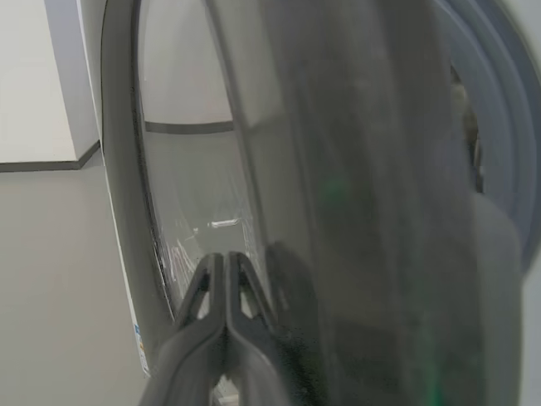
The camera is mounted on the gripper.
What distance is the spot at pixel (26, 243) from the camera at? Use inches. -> Depth: 38.1 inches.
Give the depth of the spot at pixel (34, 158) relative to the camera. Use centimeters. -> It's about 131.4 centimeters away.
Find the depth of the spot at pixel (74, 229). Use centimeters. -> 104.0 centimeters, roughly.
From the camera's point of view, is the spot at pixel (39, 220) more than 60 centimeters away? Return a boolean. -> true
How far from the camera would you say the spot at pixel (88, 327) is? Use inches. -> About 28.7 inches.
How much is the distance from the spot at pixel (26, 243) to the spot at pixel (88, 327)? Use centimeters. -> Estimated: 39.2 centimeters.
